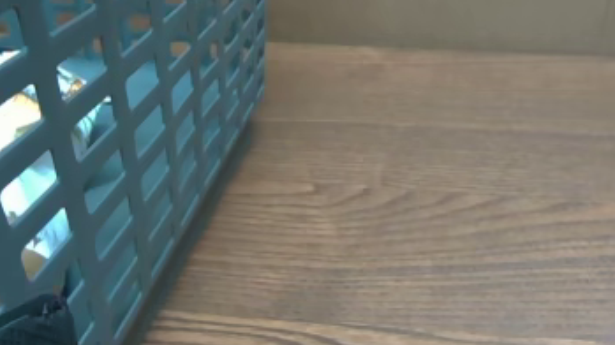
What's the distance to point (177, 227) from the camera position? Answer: 306 millimetres.
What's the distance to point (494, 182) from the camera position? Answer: 400 millimetres.
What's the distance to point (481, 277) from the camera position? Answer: 329 millimetres.
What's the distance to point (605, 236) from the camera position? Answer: 347 millimetres.
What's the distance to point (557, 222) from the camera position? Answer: 361 millimetres.
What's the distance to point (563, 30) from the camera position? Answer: 566 millimetres.
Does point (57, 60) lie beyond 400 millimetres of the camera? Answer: No.
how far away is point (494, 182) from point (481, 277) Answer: 94 millimetres.
